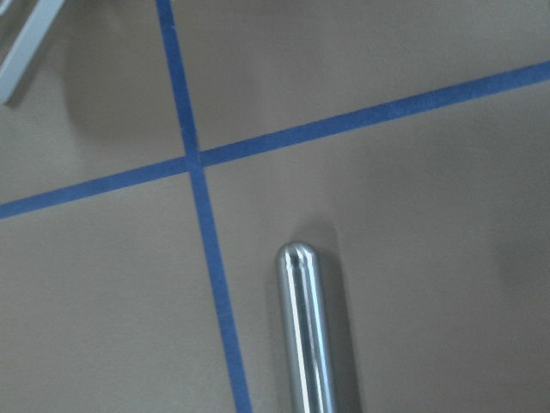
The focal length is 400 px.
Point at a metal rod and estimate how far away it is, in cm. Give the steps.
Location: (312, 385)
Endpoints: (285, 330), (325, 326)
Apparent size = √((325 - 285)² + (330 - 326)²) = 40 px
Actual size ≈ 2.2 cm
Distance = focal length · actual size / apparent size = 400 · 2.2 / 40 = 22.0 cm
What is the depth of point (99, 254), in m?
0.25
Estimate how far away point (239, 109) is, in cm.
23.5
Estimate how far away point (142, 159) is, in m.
0.25
